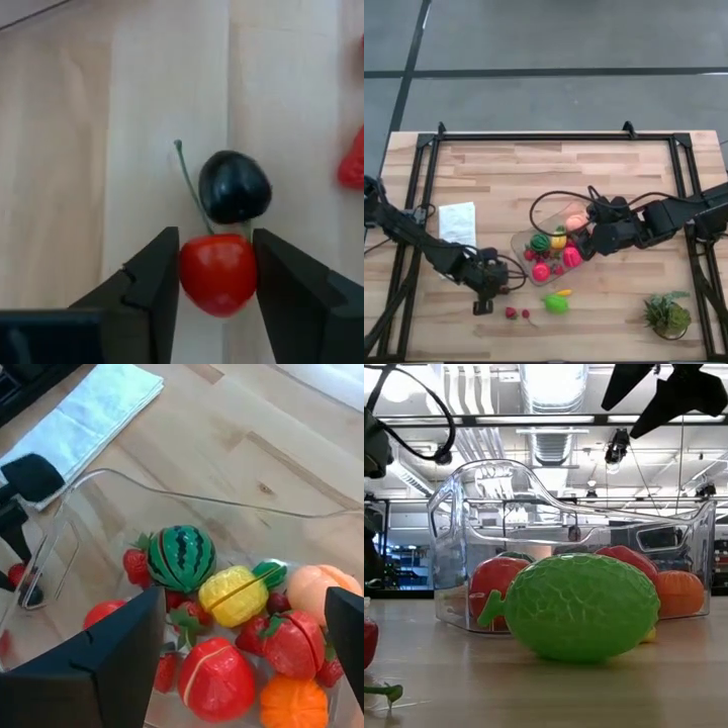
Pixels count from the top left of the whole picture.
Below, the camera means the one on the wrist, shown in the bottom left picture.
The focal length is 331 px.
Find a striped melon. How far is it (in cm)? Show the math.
Position in the image: (181, 556)
Endpoints: (177, 526), (186, 594)
Apparent size = √((186 − 177)² + (594 − 526)²) = 69 px
True size ≈ 6.0 cm
Distance from the camera = focal length × true size / apparent size = 331 × 6.0 / 69 = 28.8 cm
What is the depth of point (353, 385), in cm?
38.8
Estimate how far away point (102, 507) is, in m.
0.389
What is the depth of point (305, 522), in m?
0.333
